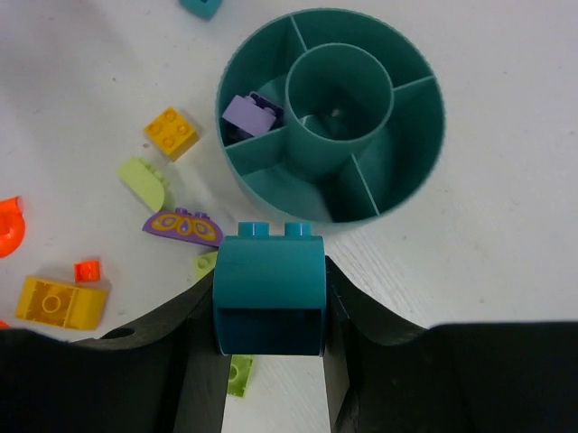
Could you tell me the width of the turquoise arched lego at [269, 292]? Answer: I'd put it at 3.2 cm.
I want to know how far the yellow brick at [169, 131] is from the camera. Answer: 29.7 cm, roughly.
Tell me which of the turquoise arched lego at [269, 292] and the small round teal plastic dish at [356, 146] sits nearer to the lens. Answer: Closer: the turquoise arched lego
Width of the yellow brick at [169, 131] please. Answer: I'd put it at 3.6 cm.
